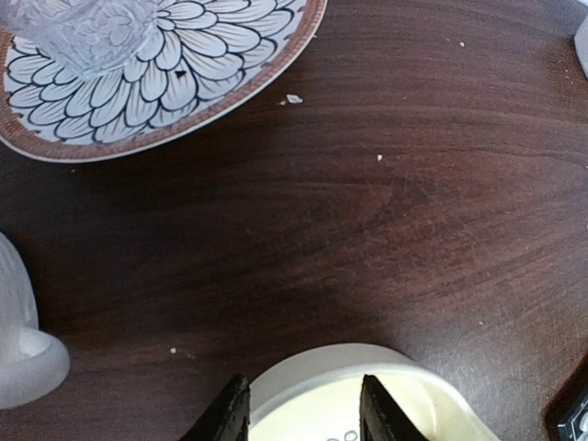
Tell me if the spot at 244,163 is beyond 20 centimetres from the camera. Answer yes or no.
No.

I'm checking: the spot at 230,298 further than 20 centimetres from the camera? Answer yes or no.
No.

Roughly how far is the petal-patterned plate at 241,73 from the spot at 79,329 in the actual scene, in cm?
15.4 centimetres.

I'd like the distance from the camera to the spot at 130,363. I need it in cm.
13.1 centimetres.

